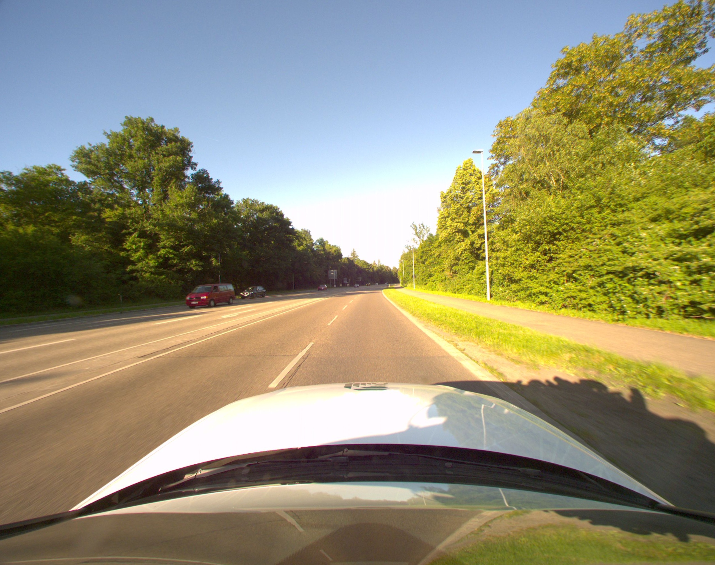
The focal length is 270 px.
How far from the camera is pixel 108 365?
528cm

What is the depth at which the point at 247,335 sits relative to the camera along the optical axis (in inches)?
321

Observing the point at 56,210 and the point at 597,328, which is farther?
the point at 56,210

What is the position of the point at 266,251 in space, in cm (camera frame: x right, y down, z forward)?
(-1708, -513, 4737)

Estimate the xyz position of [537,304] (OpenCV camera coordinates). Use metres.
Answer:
(8.62, 1.16, 13.16)

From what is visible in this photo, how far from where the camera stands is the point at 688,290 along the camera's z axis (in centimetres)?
689

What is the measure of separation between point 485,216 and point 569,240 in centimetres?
648

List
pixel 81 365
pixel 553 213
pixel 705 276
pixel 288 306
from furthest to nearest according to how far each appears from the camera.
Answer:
pixel 288 306 → pixel 553 213 → pixel 705 276 → pixel 81 365

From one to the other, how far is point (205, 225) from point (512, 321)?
35293 mm

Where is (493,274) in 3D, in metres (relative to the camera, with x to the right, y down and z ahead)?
(9.37, -0.46, 19.13)

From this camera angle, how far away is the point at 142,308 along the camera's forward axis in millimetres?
22814

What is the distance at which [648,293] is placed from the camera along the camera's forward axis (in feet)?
24.1

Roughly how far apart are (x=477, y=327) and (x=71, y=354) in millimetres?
10705

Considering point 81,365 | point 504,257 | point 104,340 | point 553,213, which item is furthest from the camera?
point 504,257

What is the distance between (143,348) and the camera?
6.73 meters

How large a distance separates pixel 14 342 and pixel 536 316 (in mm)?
17839

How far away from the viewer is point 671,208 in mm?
9170

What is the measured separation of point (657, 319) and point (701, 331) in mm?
1587

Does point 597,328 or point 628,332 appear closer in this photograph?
point 628,332

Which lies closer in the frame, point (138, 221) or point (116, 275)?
point (116, 275)

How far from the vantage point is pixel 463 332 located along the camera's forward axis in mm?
7759

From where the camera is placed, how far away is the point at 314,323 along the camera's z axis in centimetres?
1031

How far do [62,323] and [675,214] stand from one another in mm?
27746
